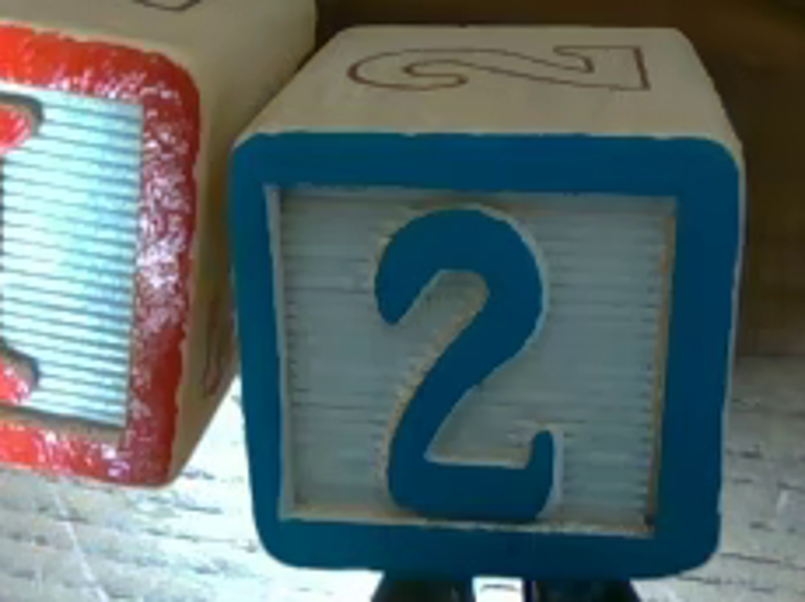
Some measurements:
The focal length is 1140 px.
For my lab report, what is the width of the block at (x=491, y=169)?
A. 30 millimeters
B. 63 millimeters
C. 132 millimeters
A
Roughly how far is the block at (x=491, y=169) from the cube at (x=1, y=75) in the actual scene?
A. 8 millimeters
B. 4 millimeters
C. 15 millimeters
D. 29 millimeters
D
